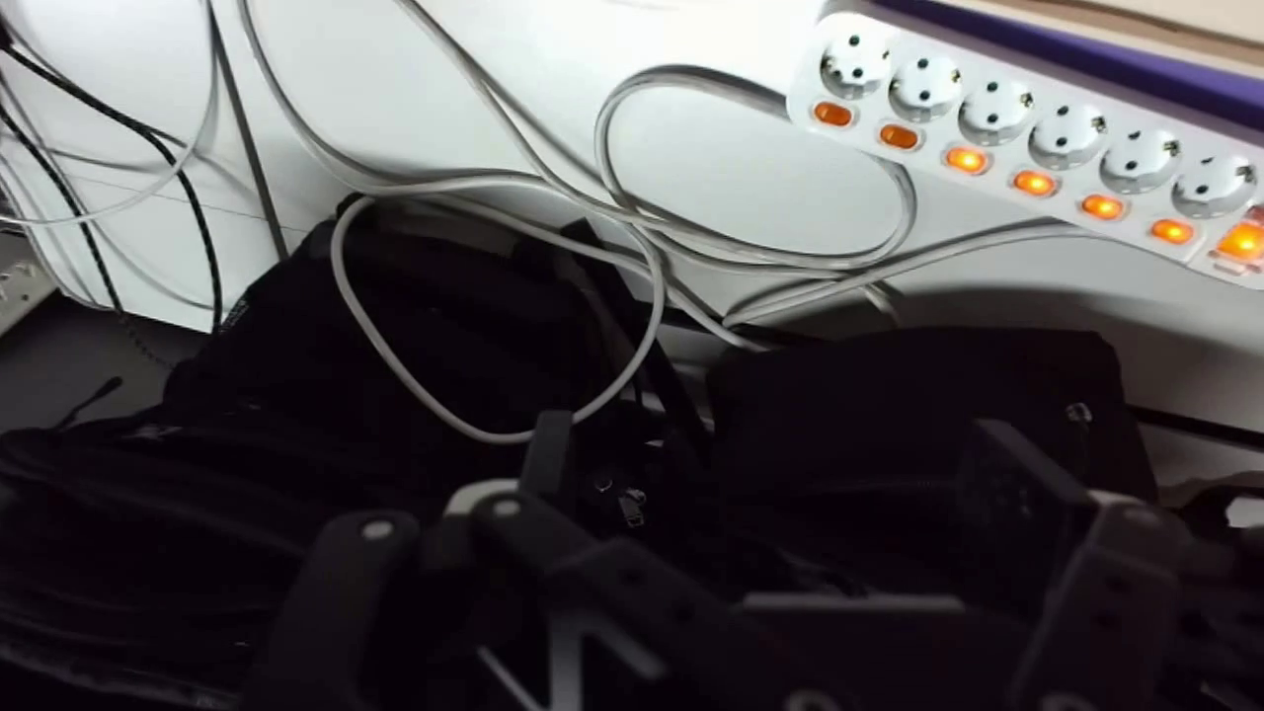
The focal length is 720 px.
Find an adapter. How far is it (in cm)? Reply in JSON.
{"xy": [997, 148], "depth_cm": 42.6}
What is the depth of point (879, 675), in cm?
8.4
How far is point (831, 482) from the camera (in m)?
0.459
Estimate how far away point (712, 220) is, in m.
0.553
